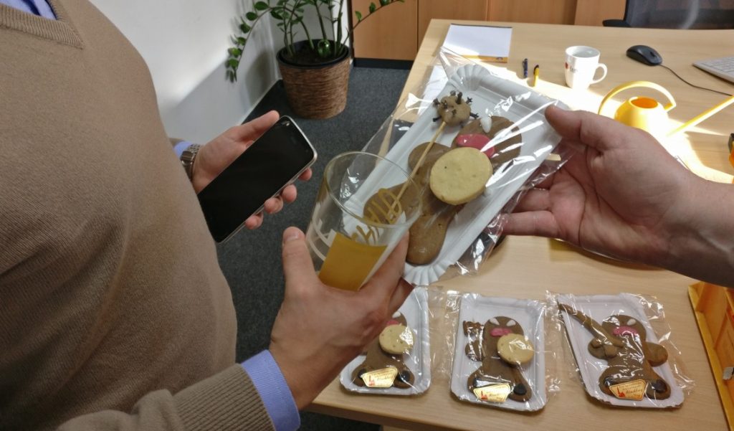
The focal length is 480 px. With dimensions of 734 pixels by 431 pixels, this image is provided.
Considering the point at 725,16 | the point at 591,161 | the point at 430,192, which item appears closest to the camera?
the point at 430,192

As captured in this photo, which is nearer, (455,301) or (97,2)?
(455,301)

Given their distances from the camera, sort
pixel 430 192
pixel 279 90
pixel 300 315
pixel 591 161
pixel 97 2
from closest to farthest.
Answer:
pixel 300 315, pixel 430 192, pixel 591 161, pixel 97 2, pixel 279 90

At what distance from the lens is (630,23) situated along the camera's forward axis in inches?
81.7

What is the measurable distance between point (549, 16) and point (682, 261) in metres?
2.65

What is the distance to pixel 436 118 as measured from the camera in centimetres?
85

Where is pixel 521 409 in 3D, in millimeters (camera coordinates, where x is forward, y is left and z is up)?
(759, -243, -305)

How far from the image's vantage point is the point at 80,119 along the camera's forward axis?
513mm

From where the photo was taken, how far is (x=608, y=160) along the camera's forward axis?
2.76 feet

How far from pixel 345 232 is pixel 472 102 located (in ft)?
1.62

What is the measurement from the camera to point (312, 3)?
2525 millimetres

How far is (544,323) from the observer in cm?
89

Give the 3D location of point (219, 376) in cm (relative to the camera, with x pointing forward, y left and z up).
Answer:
(57, 17, -19)

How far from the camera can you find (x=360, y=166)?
0.64 metres

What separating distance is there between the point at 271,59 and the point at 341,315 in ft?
9.30

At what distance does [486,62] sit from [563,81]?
10.6 inches

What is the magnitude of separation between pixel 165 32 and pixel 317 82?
870 millimetres

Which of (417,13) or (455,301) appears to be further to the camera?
(417,13)

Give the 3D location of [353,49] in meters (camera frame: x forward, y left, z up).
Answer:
(3.41, 0.09, 1.17)

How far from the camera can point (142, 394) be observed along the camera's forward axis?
60cm

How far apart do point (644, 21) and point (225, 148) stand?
201 cm

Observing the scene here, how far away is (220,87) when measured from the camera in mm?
2529
